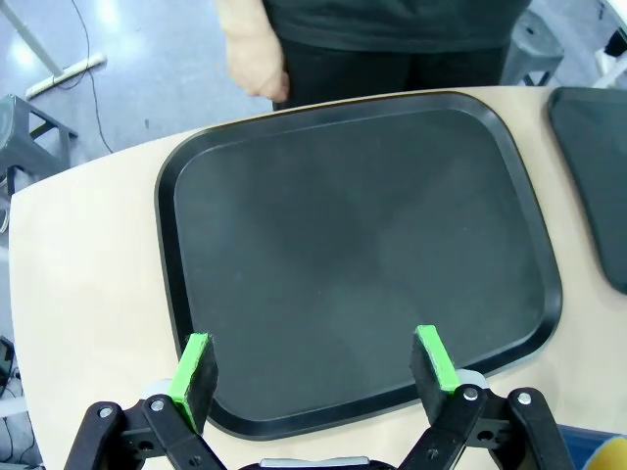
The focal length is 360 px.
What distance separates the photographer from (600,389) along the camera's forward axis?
0.271 m

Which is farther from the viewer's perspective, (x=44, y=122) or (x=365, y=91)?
(x=44, y=122)

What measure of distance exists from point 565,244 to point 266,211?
12.01 inches

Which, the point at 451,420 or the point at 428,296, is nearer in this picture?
the point at 451,420

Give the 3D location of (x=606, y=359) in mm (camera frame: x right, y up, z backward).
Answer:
(326, -132, -278)

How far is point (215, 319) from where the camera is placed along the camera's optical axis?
273mm

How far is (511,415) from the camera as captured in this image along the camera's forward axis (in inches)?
3.30

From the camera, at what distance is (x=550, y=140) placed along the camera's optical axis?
333 millimetres

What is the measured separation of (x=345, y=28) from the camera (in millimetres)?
351

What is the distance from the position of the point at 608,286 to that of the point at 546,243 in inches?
4.72

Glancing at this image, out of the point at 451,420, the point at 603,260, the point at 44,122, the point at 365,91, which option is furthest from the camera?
the point at 44,122

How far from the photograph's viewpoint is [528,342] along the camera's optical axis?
0.903ft

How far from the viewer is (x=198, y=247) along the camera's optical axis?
0.286 metres

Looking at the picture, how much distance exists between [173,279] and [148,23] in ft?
5.606

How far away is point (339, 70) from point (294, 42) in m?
0.068

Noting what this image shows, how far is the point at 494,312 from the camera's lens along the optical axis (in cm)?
28.3

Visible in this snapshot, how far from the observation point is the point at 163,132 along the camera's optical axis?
4.082ft

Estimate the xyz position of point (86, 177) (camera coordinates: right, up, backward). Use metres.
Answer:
(-0.225, 0.063, -0.299)

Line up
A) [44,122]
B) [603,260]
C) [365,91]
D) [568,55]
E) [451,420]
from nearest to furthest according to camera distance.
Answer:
1. [451,420]
2. [603,260]
3. [365,91]
4. [44,122]
5. [568,55]

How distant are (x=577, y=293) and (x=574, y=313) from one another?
2.2cm

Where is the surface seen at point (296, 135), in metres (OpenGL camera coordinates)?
(-0.015, 0.096, -0.312)

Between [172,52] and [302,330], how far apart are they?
1519 millimetres

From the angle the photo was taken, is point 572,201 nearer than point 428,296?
No
